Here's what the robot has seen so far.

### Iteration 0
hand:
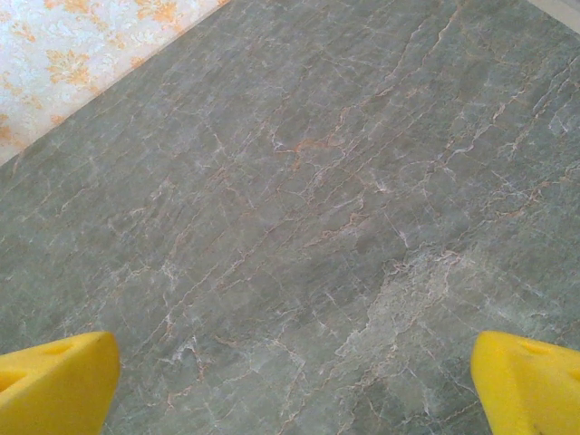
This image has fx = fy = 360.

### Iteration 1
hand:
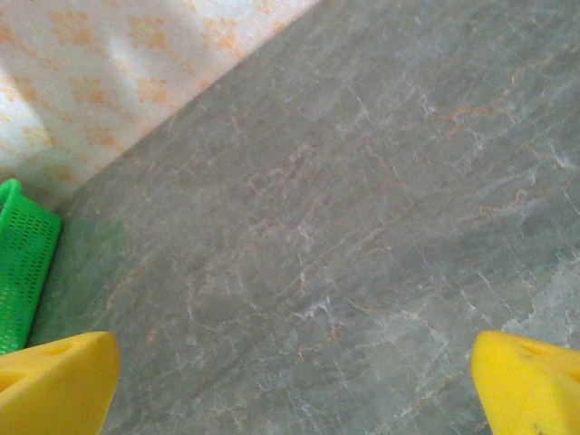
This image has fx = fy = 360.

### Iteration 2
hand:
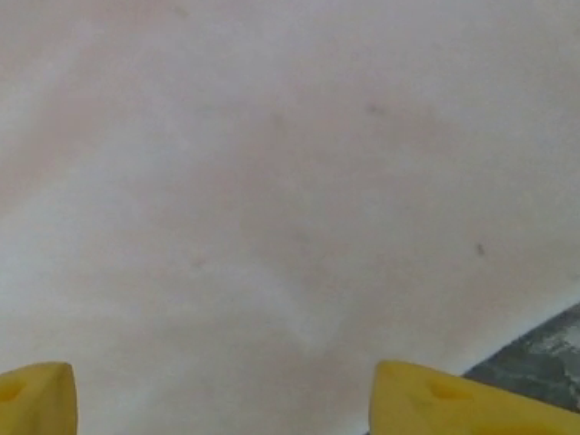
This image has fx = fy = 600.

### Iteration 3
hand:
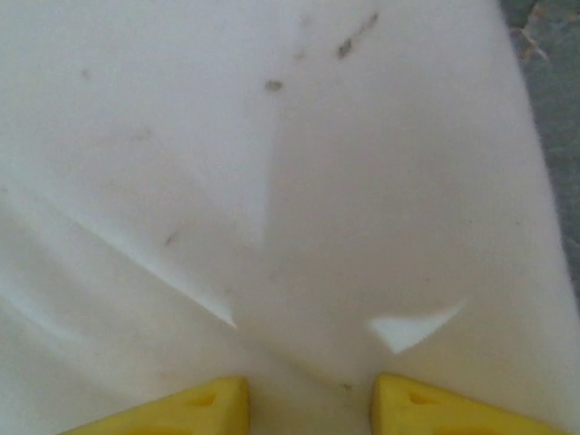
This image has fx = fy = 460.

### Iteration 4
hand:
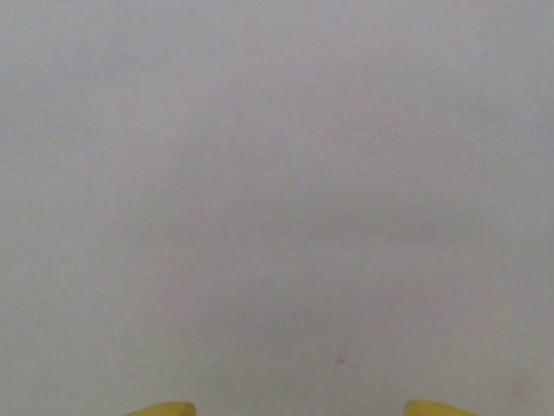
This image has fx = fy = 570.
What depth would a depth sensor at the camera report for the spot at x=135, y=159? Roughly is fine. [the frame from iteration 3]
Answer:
102 mm.
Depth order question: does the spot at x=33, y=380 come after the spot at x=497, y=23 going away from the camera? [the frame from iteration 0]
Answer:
Nope.
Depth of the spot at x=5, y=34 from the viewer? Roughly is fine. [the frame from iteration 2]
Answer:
130 mm.
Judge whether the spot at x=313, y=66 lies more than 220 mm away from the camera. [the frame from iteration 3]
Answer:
Nope.
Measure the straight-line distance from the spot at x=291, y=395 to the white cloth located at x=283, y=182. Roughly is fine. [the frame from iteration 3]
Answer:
45 mm.
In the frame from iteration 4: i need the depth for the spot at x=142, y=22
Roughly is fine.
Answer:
164 mm.
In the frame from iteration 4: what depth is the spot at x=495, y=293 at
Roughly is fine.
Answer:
140 mm.
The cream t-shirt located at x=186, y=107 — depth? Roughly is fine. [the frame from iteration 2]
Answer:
130 mm.
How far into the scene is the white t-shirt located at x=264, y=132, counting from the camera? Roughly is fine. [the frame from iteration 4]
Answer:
156 mm.
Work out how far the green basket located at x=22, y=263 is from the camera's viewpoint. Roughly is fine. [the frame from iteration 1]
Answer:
554 mm.
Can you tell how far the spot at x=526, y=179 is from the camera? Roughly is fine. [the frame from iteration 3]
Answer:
84 mm.
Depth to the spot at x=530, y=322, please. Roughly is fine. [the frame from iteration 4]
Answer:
138 mm.
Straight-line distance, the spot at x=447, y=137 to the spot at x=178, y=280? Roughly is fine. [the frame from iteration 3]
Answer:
63 mm.
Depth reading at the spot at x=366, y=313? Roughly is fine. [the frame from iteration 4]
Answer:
147 mm.
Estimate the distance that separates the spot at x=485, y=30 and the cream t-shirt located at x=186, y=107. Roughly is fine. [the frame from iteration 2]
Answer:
64 mm.
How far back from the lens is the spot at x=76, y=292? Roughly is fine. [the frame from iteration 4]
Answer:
162 mm.
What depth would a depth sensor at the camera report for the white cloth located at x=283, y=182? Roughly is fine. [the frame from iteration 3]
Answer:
94 mm.
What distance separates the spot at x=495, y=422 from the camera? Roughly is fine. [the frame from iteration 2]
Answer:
76 mm.
